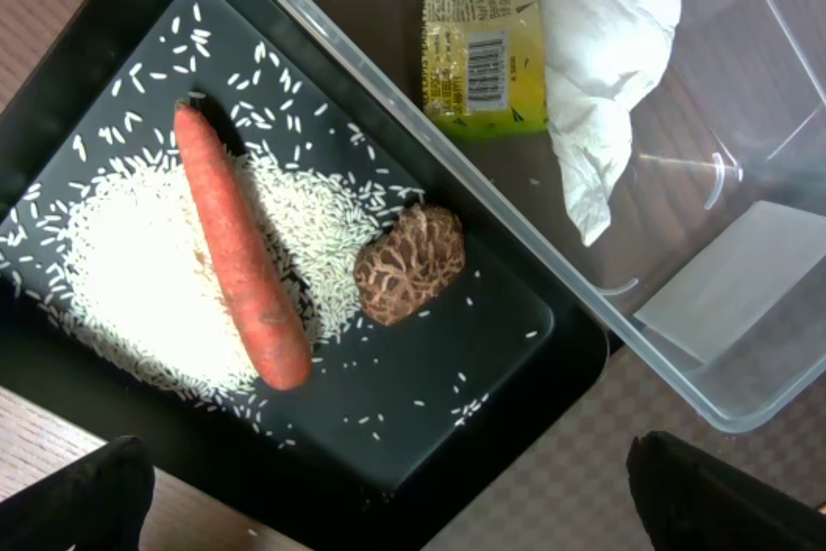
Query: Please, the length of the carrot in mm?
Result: 131 mm
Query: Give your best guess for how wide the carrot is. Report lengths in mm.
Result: 25 mm
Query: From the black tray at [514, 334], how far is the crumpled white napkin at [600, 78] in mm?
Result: 139 mm
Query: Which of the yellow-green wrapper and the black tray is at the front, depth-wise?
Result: The yellow-green wrapper
